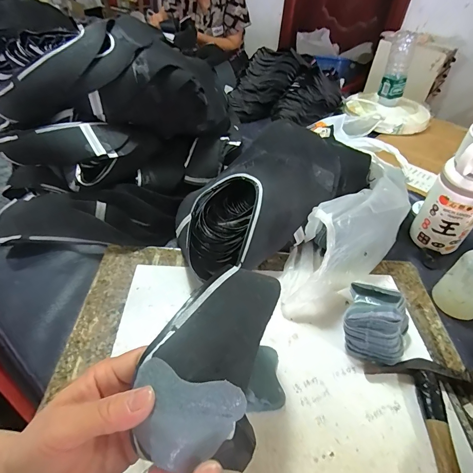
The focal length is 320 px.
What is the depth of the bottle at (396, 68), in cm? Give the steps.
Endpoints: (408, 30), (386, 106)
Physical size ≈ 22.7 cm
Size in pixels = sqrt((408 - 386)^2 + (106 - 30)^2) = 79 px
Distance = focal length * physical size / size in pixels = 320 * 22.7 / 79 = 91.9 cm
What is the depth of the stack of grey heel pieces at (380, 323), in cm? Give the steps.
Endpoints: (375, 286), (375, 363)
Physical size ≈ 9.5 cm
Size in pixels = 363 - 286 = 77 px
Distance = focal length * physical size / size in pixels = 320 * 9.5 / 77 = 39.5 cm
